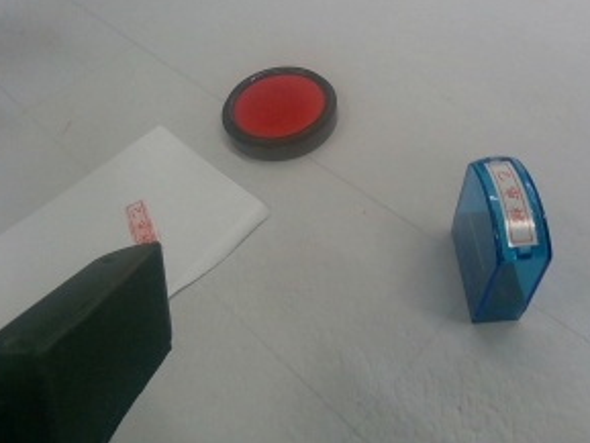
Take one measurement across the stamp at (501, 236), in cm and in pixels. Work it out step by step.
Physical size: about 6.9 cm
Opposite edges: (488, 157), (515, 318)
Size in the image = sqrt((515 - 488)^2 + (318 - 157)^2) = 163 px
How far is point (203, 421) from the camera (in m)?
0.184
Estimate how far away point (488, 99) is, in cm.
26.7
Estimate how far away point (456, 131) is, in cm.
25.6
